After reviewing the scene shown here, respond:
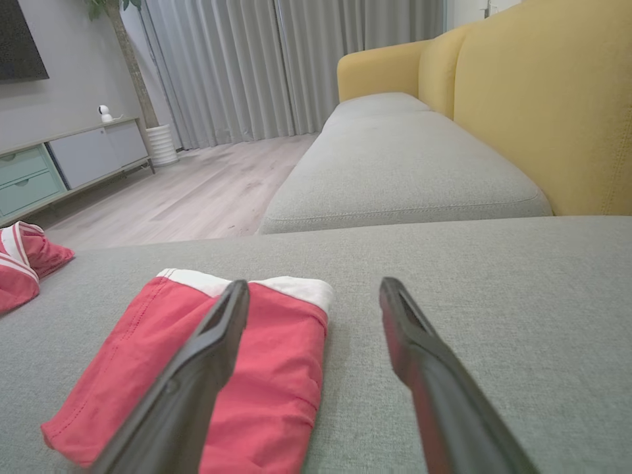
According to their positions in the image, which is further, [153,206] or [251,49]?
[251,49]

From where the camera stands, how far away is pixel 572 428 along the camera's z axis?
0.17 m

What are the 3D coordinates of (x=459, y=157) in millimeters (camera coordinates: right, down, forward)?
(313, -172, 726)

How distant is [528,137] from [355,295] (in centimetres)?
64.1

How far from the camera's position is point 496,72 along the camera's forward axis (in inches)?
35.98

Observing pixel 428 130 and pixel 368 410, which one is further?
pixel 428 130

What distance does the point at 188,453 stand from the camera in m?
0.06

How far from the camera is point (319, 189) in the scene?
684mm

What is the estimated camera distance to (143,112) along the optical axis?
126.88 inches

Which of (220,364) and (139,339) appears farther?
(139,339)

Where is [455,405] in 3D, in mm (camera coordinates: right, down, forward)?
(28, 33, 62)

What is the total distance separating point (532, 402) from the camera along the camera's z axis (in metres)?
0.18

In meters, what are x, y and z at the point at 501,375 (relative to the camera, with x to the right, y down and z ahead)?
(0.121, 0.090, 0.203)

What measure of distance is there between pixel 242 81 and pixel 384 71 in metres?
1.72

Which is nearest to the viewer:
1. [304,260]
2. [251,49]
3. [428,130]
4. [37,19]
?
[304,260]

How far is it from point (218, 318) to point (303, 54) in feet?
12.47

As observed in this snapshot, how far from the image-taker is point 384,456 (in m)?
0.17

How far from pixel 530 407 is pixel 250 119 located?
395.1cm

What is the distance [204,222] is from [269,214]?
110.1 cm

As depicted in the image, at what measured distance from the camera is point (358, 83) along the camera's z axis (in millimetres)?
2620

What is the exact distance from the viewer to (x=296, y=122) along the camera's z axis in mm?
3718

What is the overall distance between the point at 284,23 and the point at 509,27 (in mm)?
3036

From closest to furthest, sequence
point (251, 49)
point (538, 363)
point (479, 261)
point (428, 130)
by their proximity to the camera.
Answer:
point (538, 363)
point (479, 261)
point (428, 130)
point (251, 49)
